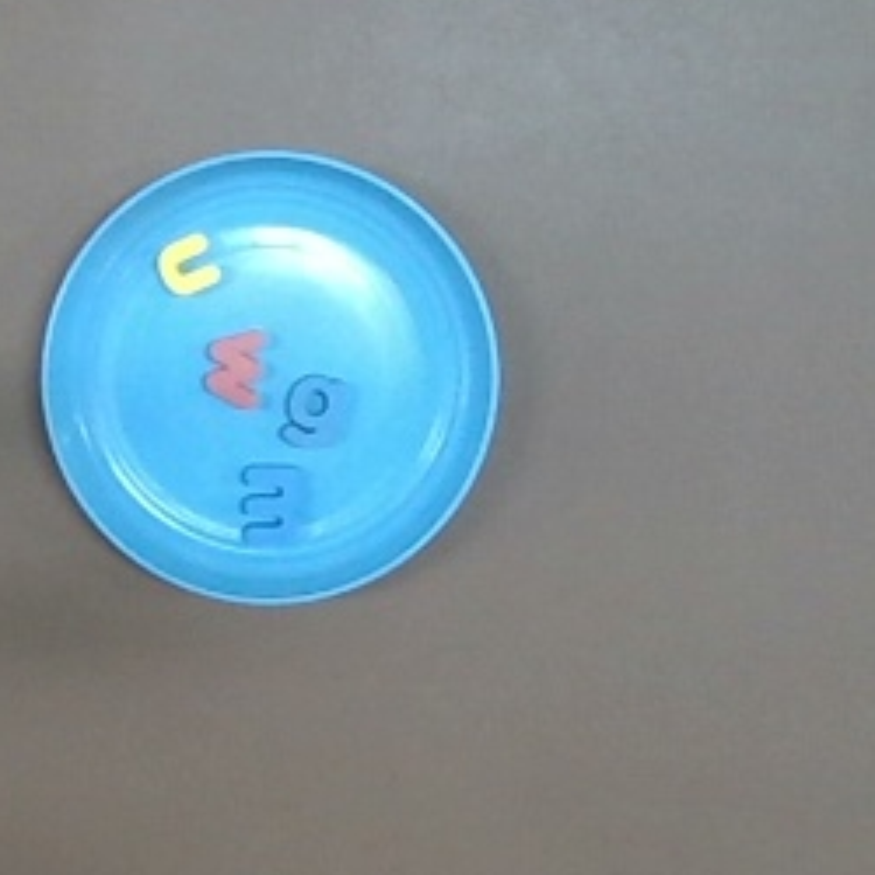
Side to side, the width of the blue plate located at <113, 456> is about 19.8 cm.
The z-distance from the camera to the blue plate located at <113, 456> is 60.6 cm.
